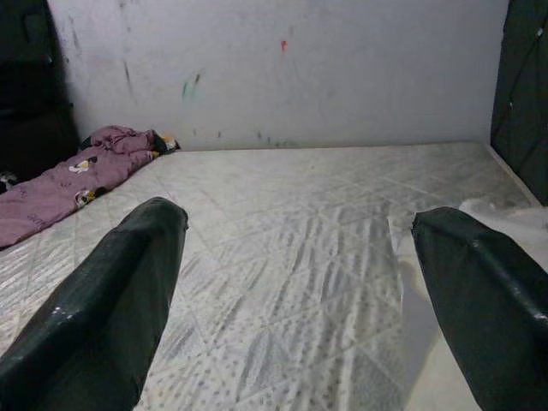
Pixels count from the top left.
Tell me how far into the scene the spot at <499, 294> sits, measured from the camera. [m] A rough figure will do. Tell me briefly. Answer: Close to 0.07 m.
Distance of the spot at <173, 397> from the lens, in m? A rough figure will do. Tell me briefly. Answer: 0.47 m, roughly.
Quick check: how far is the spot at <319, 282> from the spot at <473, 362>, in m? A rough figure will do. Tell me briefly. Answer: Close to 0.59 m.
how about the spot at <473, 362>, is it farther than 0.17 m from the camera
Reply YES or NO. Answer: NO
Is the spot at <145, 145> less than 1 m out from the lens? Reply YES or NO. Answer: NO
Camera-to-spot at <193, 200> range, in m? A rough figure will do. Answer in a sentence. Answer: The camera is 1.08 m from the spot at <193, 200>.
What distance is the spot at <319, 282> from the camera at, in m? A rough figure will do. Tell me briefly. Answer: 0.66 m.
